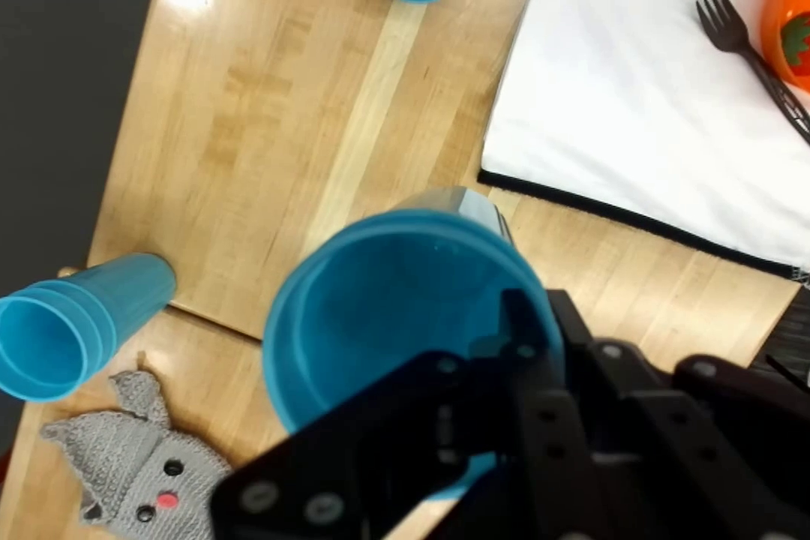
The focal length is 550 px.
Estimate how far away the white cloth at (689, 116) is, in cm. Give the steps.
Real span ≈ 14.0 cm
Edge pixels: (657, 219), (712, 47)
Span in pixels = √((712 - 657)² + (219 - 47)²) = 181 px
Depth = focal length × real span / span in pixels = 550 × 14.0 / 181 = 42.5 cm
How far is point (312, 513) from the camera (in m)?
0.083
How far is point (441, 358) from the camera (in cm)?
11.8
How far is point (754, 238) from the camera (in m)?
0.471
